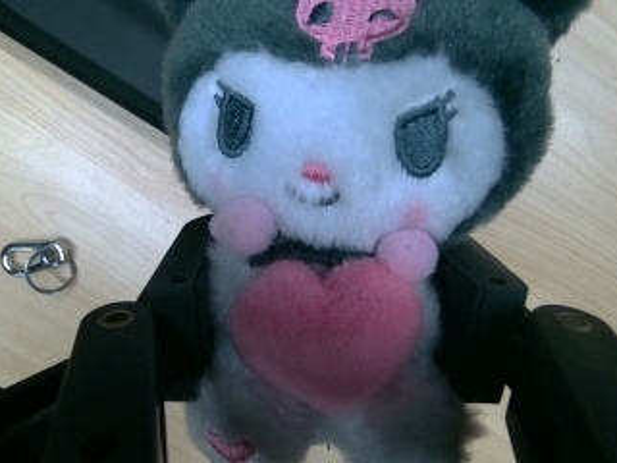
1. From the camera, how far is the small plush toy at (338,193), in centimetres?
Looks like 7 centimetres.
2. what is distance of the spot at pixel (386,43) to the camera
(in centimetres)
7 centimetres or so.
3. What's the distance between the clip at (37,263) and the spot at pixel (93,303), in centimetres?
Roughly 5 centimetres in a straight line.
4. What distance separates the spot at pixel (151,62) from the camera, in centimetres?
25 centimetres from the camera.
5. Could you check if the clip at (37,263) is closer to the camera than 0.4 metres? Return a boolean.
true
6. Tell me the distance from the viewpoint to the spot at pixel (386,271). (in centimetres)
It's roughly 8 centimetres from the lens.
